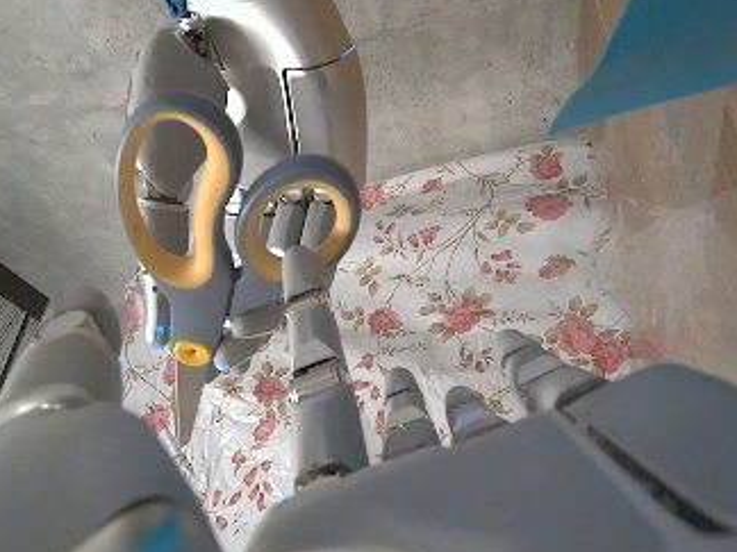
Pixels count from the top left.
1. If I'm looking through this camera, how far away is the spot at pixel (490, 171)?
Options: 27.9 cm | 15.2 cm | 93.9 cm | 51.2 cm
93.9 cm
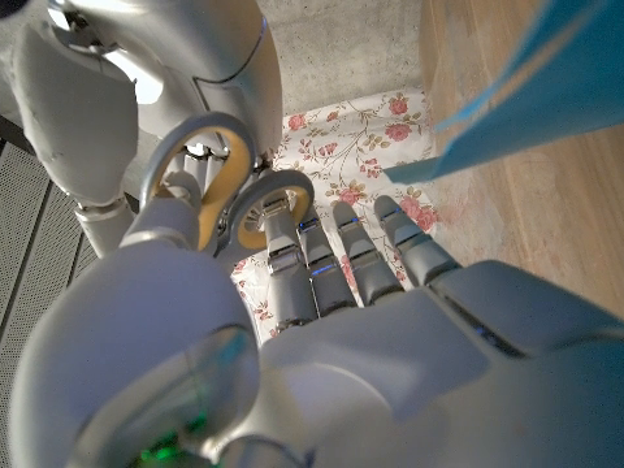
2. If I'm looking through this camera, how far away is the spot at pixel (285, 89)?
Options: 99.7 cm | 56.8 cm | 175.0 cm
99.7 cm
